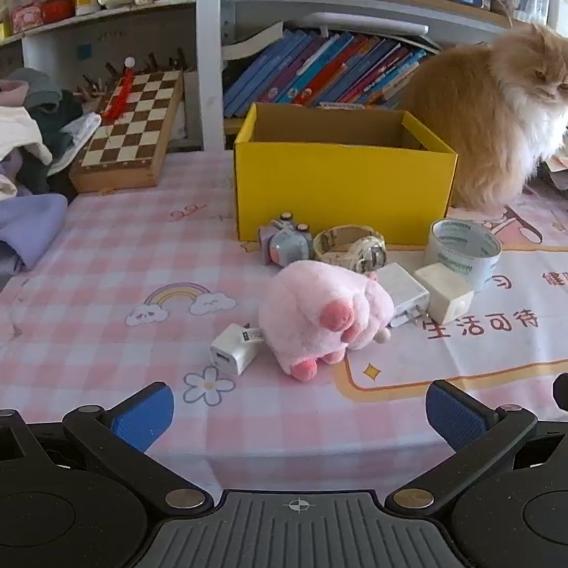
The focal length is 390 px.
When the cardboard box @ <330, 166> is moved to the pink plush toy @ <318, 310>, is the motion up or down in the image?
Down
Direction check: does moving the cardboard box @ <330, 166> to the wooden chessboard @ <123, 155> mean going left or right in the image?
Left
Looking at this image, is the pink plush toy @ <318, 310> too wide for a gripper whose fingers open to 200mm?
No
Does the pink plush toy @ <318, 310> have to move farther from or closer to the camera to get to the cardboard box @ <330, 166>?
Farther
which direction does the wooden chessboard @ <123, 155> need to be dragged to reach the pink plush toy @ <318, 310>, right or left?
Right
